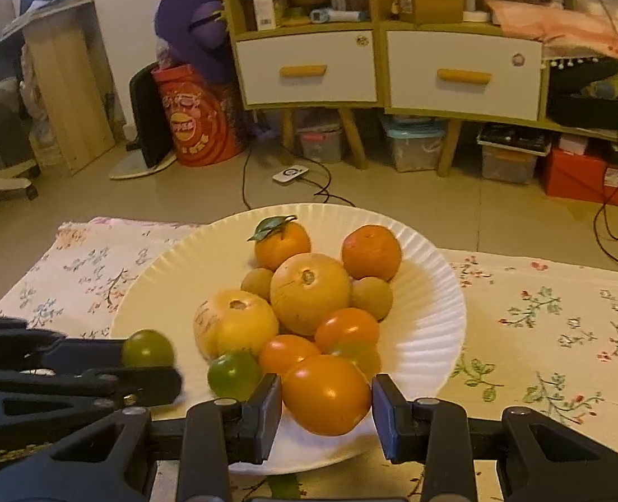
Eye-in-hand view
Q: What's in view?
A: I can see a plate of mixed round fruit and tomatoes on a floral cloth, black gripper jaws, a cabinet with drawers, storage boxes, a bucket and a power strip with cables.
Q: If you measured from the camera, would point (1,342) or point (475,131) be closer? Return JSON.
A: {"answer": "point (1,342)"}
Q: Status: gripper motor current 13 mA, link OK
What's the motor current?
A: 13 mA.
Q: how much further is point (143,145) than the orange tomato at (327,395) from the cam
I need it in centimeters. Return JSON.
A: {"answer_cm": 111.2}
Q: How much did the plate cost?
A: I can't tell the plate's price from a photo.
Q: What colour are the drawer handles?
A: Yellow-orange.
